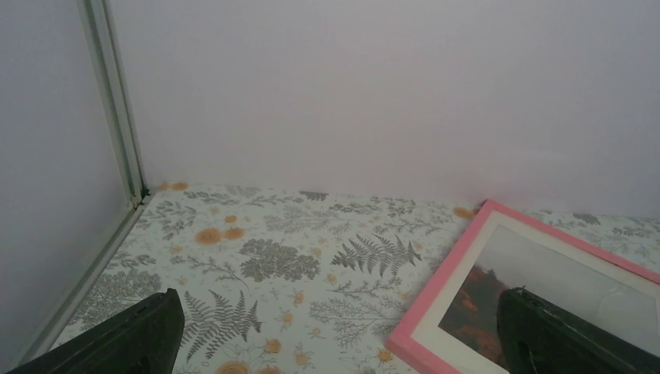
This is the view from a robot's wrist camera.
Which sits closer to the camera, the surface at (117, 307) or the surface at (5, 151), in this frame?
The surface at (5, 151).
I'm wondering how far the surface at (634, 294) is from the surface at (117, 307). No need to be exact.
Approx. 77cm.
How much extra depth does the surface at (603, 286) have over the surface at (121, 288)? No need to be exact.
Approx. 11cm.
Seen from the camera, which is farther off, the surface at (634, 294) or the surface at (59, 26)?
The surface at (634, 294).
